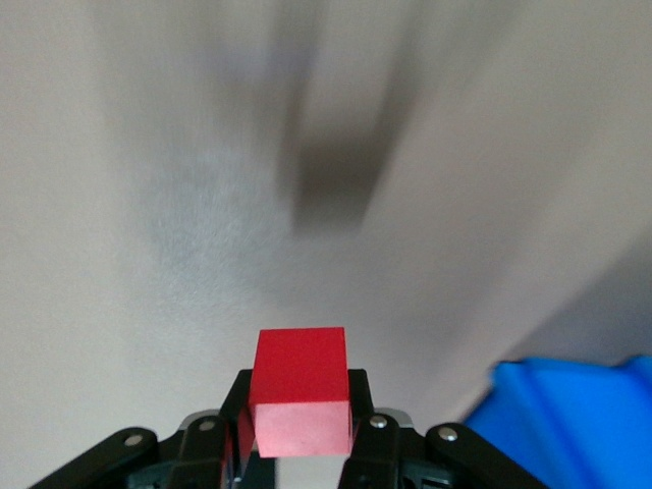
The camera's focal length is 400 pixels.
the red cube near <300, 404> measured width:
3.4 centimeters
